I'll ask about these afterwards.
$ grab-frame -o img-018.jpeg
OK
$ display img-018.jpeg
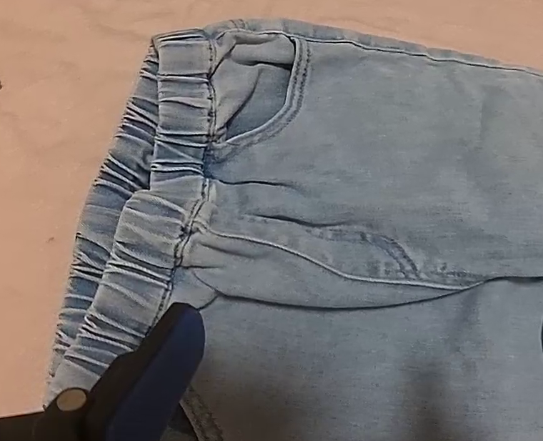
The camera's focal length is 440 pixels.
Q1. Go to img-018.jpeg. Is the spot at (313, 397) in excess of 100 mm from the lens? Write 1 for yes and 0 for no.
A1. 1

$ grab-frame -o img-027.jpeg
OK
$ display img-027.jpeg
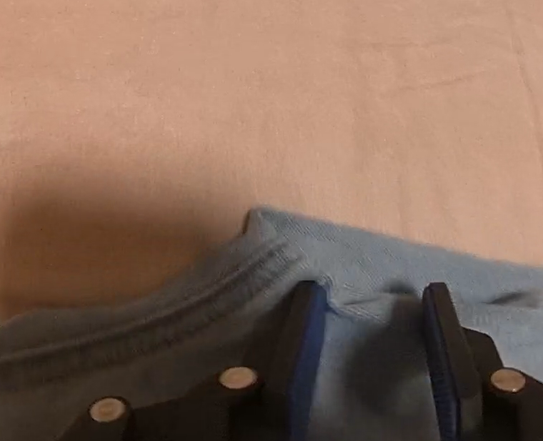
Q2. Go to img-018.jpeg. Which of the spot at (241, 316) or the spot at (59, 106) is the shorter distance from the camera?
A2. The spot at (241, 316)

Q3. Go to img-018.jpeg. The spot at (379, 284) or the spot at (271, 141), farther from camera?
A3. The spot at (271, 141)

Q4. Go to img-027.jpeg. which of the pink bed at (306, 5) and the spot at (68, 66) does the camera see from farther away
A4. The pink bed at (306, 5)

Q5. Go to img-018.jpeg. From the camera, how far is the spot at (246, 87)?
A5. 243 mm

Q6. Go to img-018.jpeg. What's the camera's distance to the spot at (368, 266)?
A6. 194 mm

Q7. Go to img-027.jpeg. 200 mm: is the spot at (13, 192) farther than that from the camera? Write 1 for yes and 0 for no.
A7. 0

